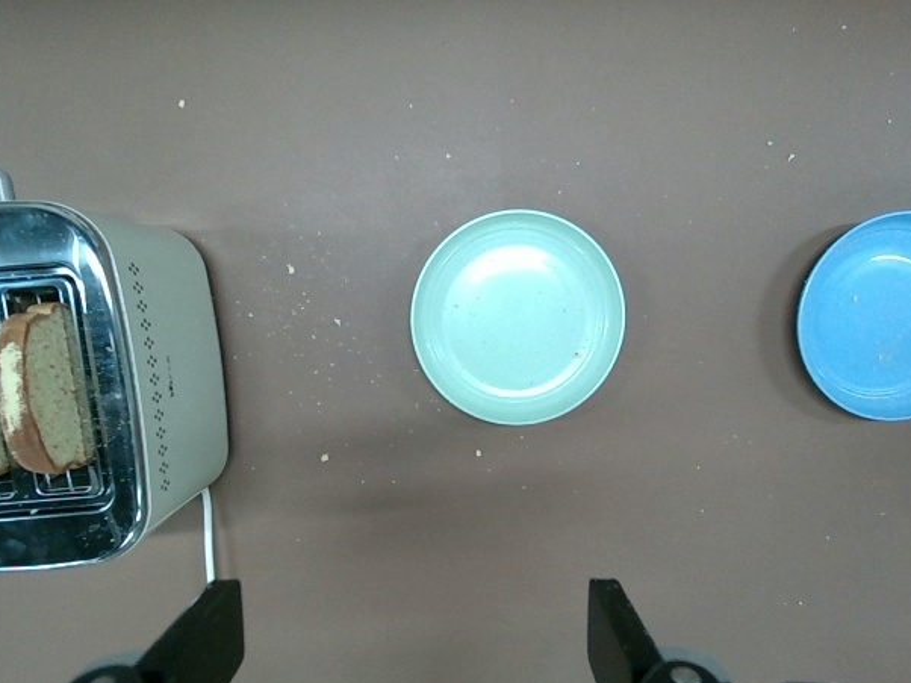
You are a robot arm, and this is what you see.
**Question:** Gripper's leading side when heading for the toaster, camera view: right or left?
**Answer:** left

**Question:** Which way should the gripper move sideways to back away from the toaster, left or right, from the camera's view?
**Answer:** right

